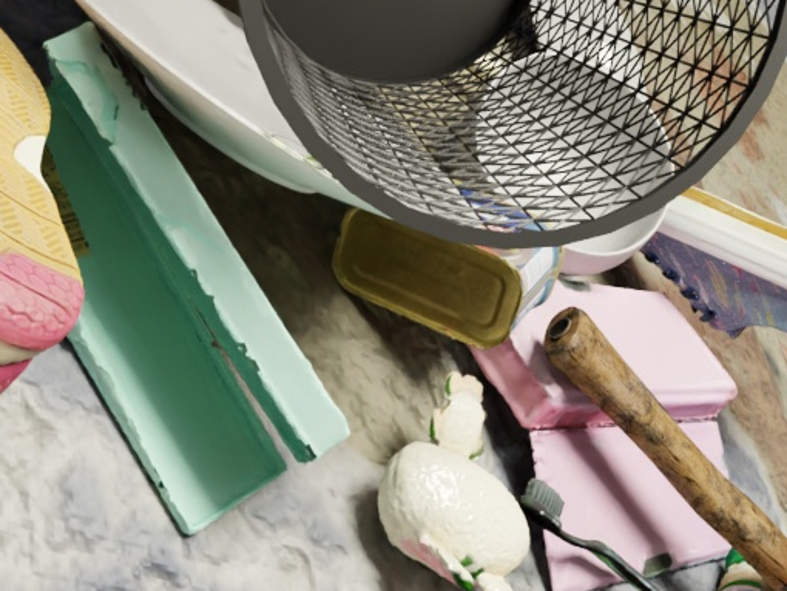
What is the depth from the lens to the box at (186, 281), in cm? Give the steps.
Edge pixels: (45, 43), (309, 462)
Real size across the view: about 19.1 cm
Size in the image = sqrt((309 - 45)^2 + (462 - 43)^2) = 495 px
Focal length: about 1420 px
Depth = focal length * real size / size in the image = 1420 * 19.1 / 495 = 54.8 cm
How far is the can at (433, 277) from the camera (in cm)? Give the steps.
Edge pixels: (334, 248), (549, 292)
Real size across the view: about 10.8 cm
Size in the image = sqrt((549 - 334)^2 + (292 - 248)^2) = 219 px
Depth = focal length * real size / size in the image = 1420 * 10.8 / 219 = 70.0 cm
